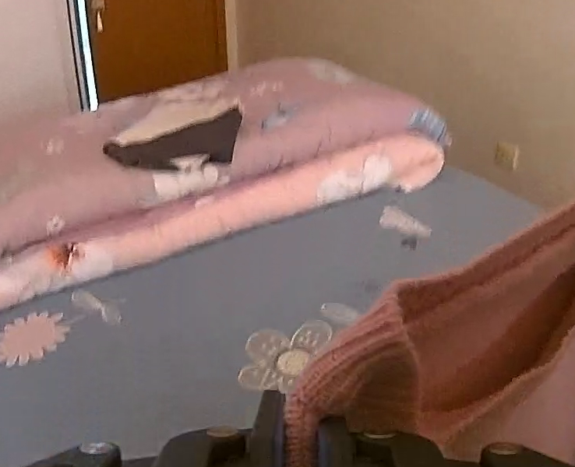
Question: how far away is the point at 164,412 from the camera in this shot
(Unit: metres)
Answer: 0.818 meters

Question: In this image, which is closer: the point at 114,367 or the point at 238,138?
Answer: the point at 114,367

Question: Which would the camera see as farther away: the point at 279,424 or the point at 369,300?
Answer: the point at 369,300

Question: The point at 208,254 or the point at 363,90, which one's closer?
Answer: the point at 208,254

